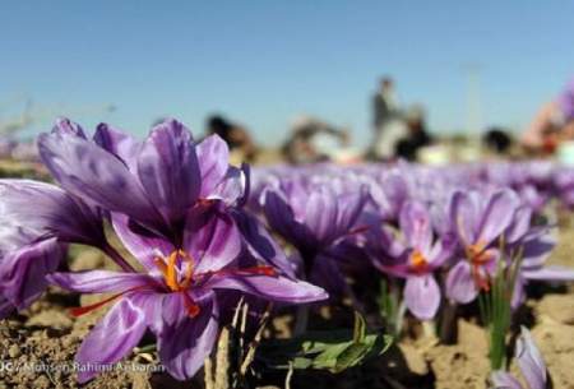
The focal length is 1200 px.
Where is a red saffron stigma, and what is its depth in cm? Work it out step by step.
Pixel: (92, 306)
Endpoints: (72, 314), (124, 292)
Apparent size = √((124 − 72)² + (314 − 292)²) = 56 px
Actual size ≈ 1.5 cm
Depth = focal length × actual size / apparent size = 1200 × 1.5 / 56 = 32.1 cm
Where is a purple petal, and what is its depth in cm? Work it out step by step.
Pixel: (95, 175)
Endpoints: (38, 138), (157, 217)
Apparent size = √((157 − 38)² + (217 − 138)²) = 143 px
Actual size ≈ 3.8 cm
Depth = focal length × actual size / apparent size = 1200 × 3.8 / 143 = 31.9 cm
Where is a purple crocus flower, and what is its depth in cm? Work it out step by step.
Pixel: (177, 293)
Endpoints: (78, 352), (320, 288)
Apparent size = √((320 − 78)² + (352 − 288)²) = 250 px
Actual size ≈ 6.8 cm
Depth = focal length × actual size / apparent size = 1200 × 6.8 / 250 = 32.6 cm
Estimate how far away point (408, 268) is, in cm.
46.1
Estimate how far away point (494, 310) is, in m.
0.416
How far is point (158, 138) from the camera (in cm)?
32.0
